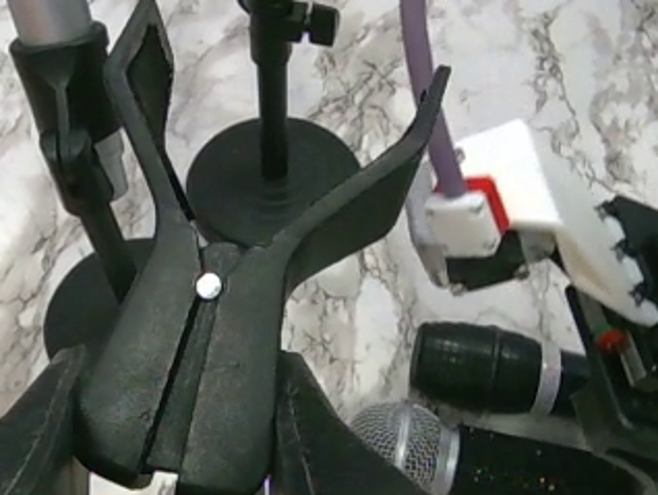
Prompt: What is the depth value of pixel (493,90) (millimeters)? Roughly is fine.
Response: 587 mm.

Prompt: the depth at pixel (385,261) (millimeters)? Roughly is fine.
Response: 500 mm.

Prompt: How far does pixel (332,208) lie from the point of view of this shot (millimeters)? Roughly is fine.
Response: 142 mm.

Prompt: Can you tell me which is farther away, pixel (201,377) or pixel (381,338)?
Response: Pixel (381,338).

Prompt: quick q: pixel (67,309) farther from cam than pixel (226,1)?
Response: No.

